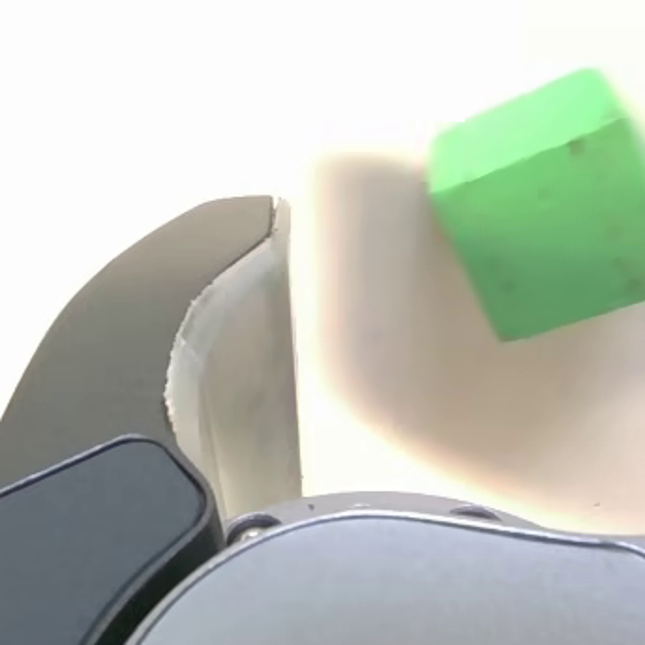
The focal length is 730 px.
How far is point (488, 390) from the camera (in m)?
0.215
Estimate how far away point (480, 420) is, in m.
0.220
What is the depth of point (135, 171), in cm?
20.4
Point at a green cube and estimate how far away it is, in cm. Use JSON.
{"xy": [540, 186], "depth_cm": 14.6}
